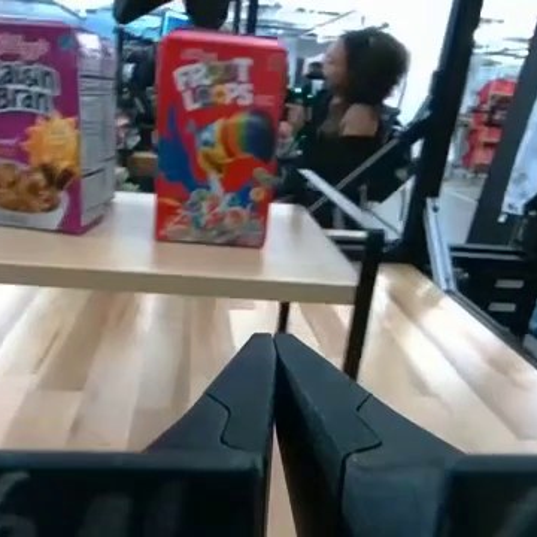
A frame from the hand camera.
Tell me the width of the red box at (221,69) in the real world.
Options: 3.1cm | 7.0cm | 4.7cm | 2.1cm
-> 7.0cm
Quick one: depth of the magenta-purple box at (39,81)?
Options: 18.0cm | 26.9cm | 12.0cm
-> 26.9cm
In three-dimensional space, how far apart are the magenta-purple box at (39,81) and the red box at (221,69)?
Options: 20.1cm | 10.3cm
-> 10.3cm
